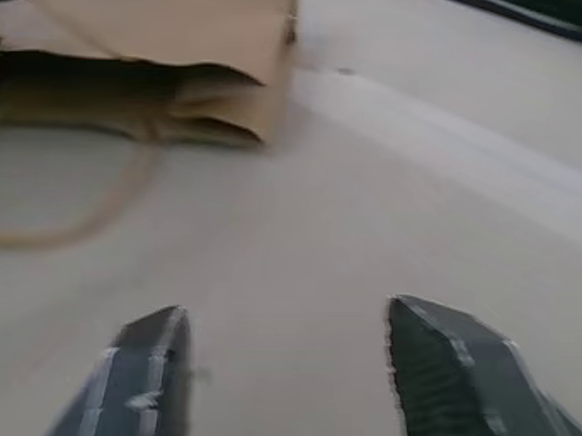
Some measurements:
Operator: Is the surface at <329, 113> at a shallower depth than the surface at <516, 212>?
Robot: no
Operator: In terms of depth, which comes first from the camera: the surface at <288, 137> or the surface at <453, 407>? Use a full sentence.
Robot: Out of the surface at <288, 137> and the surface at <453, 407>, closest to the camera is the surface at <453, 407>.
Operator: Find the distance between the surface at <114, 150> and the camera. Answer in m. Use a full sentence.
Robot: From the lens, the surface at <114, 150> is about 0.312 m away.
